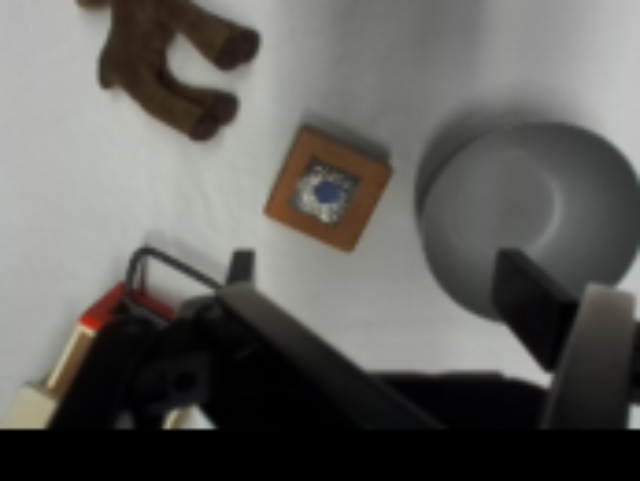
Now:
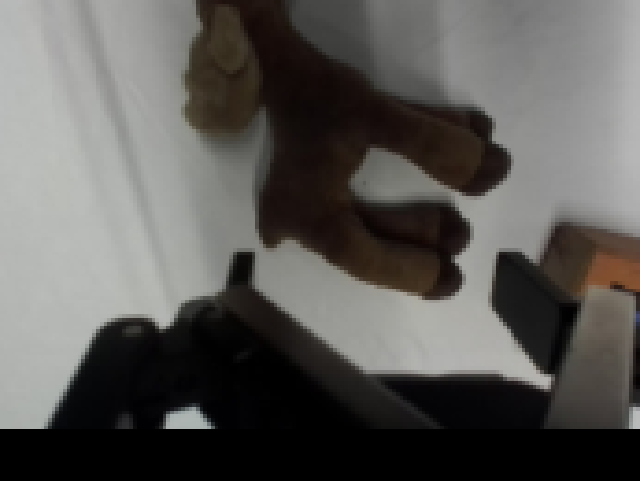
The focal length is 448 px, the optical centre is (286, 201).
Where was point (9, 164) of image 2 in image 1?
out of view
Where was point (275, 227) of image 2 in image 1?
[104, 70]
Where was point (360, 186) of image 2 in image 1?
[176, 69]
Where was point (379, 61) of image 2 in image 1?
out of view
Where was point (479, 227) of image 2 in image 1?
[251, 114]
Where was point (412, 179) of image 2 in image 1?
[210, 70]
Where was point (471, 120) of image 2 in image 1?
[246, 33]
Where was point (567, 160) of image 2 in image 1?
[311, 78]
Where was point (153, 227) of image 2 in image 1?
[38, 68]
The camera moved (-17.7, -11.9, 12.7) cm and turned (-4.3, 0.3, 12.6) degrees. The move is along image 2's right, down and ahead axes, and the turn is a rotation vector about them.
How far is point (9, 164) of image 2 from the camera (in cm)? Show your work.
In image 1: out of view, so can't triangulate
Depth by eye ≈ 27.5 cm
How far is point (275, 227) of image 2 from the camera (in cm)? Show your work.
In image 1: (104, 70)
Lens distortion: small
Without the rotation = (104, 70) rotated by (4.3, -0.3, -12.6) degrees = (69, 77)
Shift in x = 69 − 275 = -206 px
Pixels from centre = 69 − 286 = -217 px
Depth = (focal length × move right − pixels from centre × move ahead) ÷ shift = (448 × (-17.7) − (-217) × 12.7) ÷ (-206) = (-7929.6 − (-2755.9)) ÷ (-206) = -5173.7 ÷ (-206) = 25.1 cm
